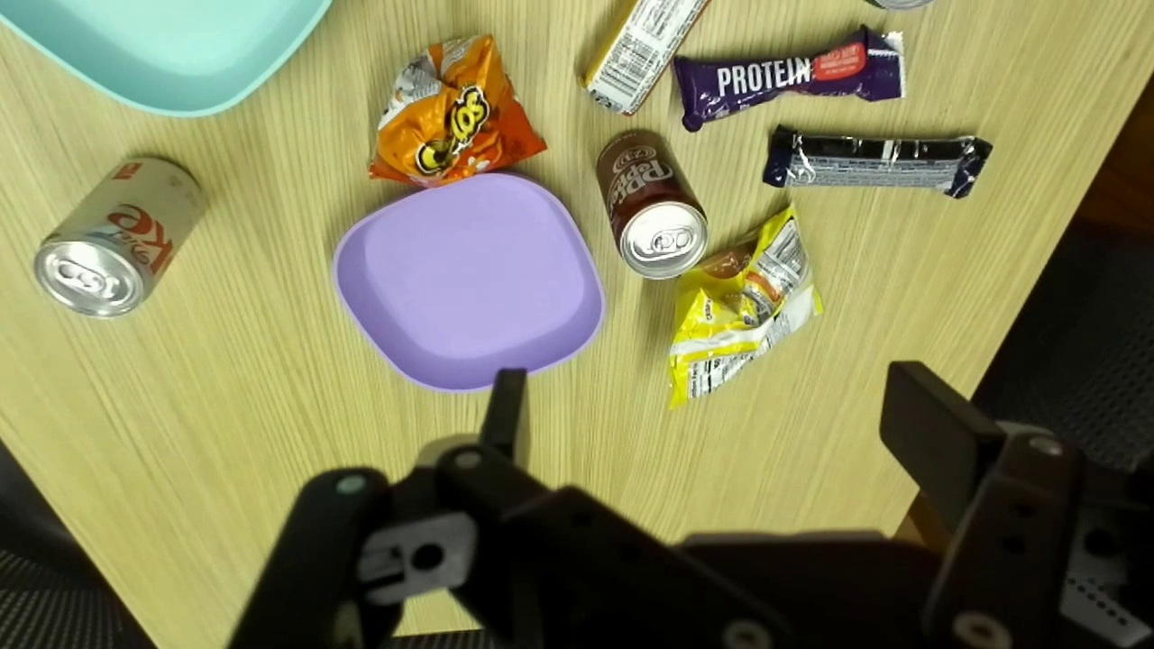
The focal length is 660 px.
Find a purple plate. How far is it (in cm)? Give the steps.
Location: (462, 267)
Edge pixels: (359, 326), (583, 242)
Size in pixels = √((583 − 359)² + (326 − 242)²) = 239 px
Real size ≈ 18.4 cm
Depth = focal length × real size / size in pixels = 660 × 18.4 / 239 = 50.8 cm
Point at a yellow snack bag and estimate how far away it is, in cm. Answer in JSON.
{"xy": [746, 294], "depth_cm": 50.8}
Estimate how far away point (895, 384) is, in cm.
15.4
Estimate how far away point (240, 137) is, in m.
0.437
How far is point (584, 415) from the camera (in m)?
0.630
